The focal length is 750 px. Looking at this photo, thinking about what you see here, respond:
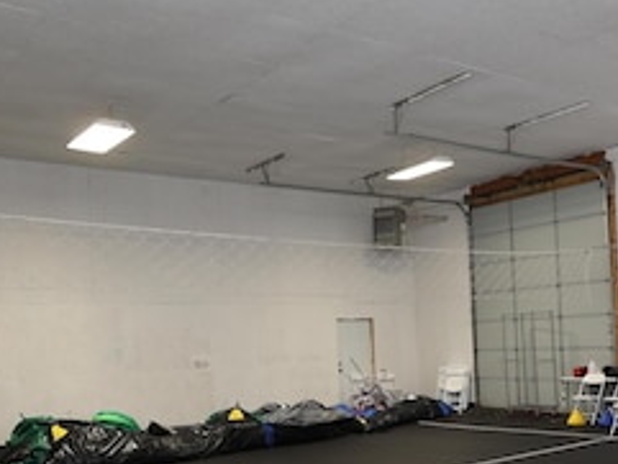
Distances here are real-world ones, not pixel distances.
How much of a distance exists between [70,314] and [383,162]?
4832 mm

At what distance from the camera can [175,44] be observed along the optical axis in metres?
7.04

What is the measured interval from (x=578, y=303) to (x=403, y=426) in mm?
3272

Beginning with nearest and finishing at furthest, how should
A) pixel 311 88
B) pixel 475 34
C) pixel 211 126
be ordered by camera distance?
pixel 475 34 < pixel 311 88 < pixel 211 126

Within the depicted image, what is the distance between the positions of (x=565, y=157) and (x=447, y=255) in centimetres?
314

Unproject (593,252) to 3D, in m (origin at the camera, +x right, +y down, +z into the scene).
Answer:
(4.25, 0.29, 10.71)

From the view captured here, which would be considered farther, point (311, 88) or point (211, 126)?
point (211, 126)

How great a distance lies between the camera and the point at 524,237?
1187 centimetres

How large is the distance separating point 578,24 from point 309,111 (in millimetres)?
3382

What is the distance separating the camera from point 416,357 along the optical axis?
1383cm

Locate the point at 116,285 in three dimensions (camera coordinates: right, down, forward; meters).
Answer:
(-2.65, 0.82, 11.37)

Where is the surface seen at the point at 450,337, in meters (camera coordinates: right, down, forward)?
(2.56, 1.89, 13.16)

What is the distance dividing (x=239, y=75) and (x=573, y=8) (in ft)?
10.7

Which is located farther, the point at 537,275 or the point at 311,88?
the point at 537,275

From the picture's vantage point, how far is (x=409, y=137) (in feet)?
32.0

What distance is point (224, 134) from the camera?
32.1ft

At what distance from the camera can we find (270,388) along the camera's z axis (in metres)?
12.2

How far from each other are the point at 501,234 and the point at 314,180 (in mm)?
3197

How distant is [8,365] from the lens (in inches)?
411

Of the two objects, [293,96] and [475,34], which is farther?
[293,96]

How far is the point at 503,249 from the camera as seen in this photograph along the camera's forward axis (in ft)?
40.2

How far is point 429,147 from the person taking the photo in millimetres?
10465

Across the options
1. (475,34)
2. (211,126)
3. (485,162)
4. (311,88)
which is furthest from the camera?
(485,162)
